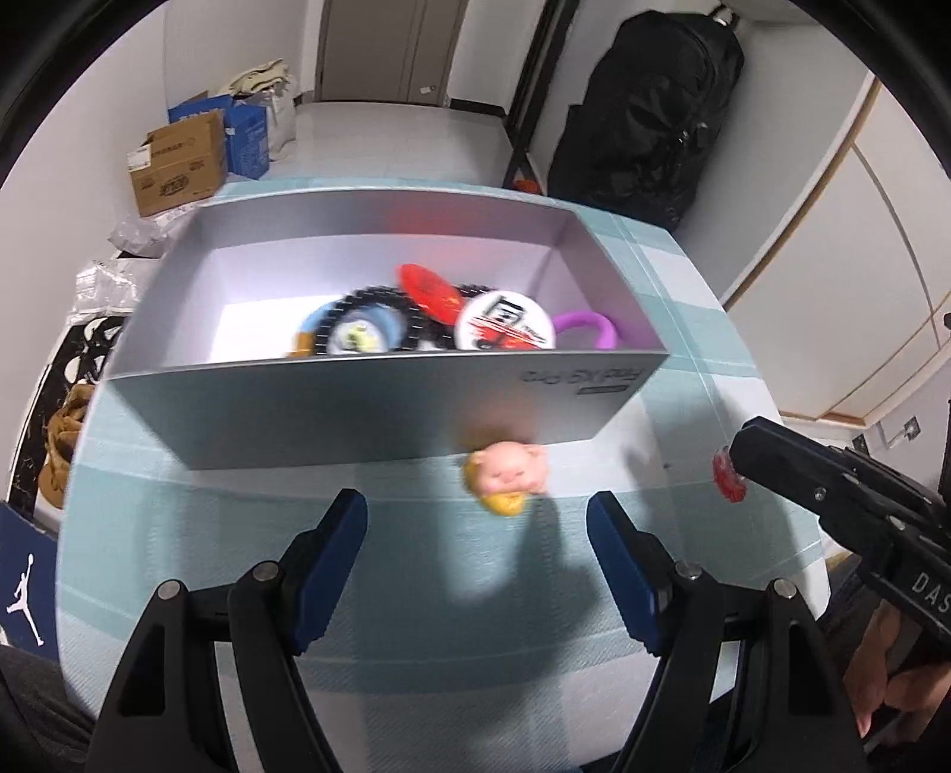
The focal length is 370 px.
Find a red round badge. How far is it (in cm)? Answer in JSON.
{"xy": [440, 301], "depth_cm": 15.3}
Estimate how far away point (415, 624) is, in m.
0.108
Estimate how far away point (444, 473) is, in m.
0.140
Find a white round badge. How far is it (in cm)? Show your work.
Location: (500, 320)
Endpoints: (457, 320), (550, 320)
Size in the image = 550 − 457 = 93 px
Real size ≈ 4.1 cm
Depth = focal length × real size ÷ size in the image = 370 × 4.1 ÷ 93 = 16.3 cm
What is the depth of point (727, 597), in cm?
6.2
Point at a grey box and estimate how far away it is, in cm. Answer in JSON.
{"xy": [252, 264], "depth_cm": 14.4}
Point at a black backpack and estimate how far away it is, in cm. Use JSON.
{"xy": [635, 146], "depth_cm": 35.5}
